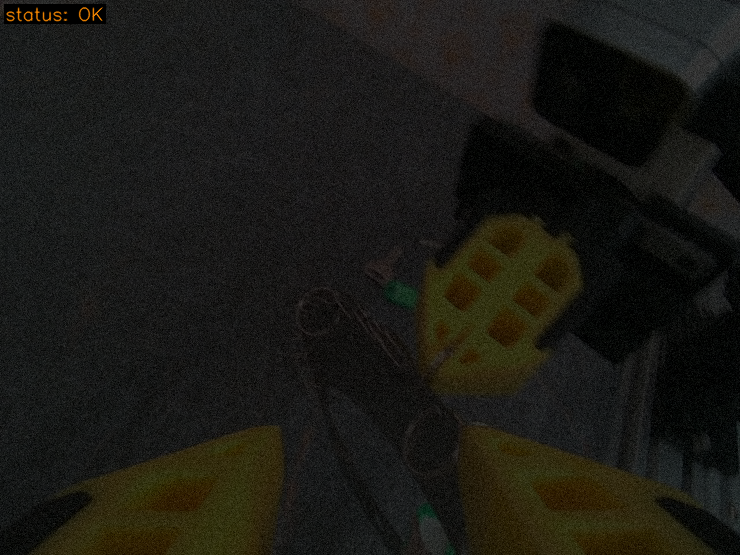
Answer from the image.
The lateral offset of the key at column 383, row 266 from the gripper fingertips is 1 centimeter to the right.
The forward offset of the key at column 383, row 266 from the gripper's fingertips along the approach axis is 30 centimeters.
